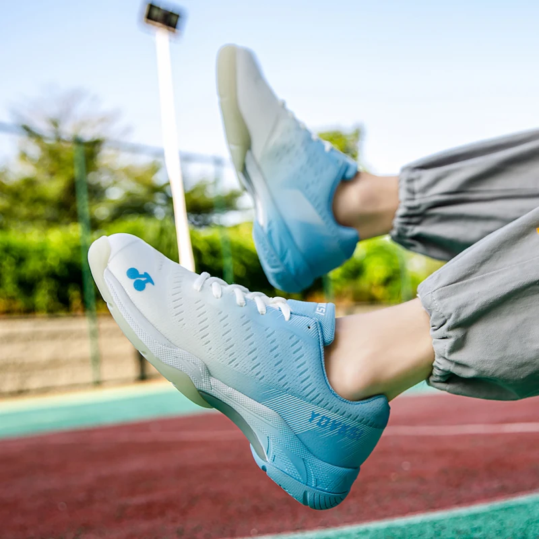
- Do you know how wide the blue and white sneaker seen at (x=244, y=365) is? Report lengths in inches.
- 4.1 in
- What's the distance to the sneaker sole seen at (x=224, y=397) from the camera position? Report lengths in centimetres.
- 75.3 cm
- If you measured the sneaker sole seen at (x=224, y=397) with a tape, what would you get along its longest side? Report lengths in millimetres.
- 268 mm
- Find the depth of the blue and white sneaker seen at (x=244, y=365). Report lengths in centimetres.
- 74.6 cm
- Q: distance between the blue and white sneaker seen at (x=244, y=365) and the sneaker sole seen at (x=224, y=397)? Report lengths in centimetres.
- 3.1 cm
